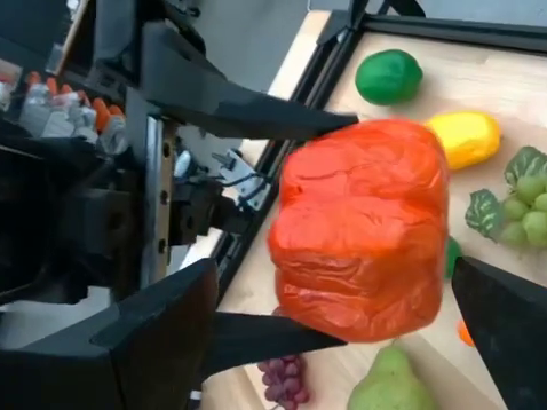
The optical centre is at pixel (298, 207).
<question>Give the coordinates of the pear relative to where the fingertips meet when the gripper is closed, in mm, camera axes x right, y down, z forward.</question>
<answer>71, 143, 216</answer>
